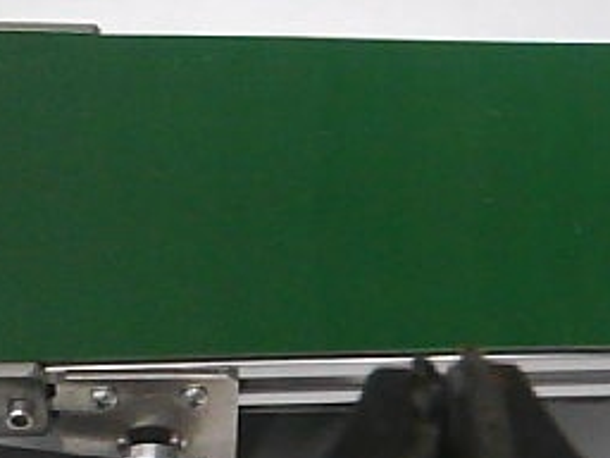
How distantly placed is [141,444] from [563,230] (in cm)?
14.5

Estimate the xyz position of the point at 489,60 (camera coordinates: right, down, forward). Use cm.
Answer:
(6.9, -6.3, 43.2)

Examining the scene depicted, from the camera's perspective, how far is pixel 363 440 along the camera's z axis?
0.326 feet

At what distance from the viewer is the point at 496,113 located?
0.41 m

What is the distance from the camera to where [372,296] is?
35.2 centimetres

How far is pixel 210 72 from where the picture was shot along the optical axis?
42.4cm

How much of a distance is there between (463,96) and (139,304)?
5.65 inches

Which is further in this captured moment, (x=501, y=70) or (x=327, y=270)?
(x=501, y=70)

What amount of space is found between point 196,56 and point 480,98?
10.4cm

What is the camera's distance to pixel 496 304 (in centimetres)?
35.0

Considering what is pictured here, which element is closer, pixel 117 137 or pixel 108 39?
pixel 117 137

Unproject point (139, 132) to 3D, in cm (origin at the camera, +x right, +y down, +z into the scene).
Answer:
(-5.5, -3.3, 40.1)

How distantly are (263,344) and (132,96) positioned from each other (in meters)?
0.12

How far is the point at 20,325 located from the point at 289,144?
0.11 meters

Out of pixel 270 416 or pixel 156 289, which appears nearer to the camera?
pixel 156 289

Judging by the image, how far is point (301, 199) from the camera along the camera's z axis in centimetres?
38.0

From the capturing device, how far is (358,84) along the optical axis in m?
0.42

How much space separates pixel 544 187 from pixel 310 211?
0.259ft

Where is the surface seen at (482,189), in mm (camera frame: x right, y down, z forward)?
(59, -13, 385)

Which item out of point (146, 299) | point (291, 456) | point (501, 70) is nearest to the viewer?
point (146, 299)

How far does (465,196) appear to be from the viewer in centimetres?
38.2

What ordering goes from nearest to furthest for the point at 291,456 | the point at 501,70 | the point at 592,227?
the point at 592,227 < the point at 291,456 < the point at 501,70

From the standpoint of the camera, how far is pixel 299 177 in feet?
1.27
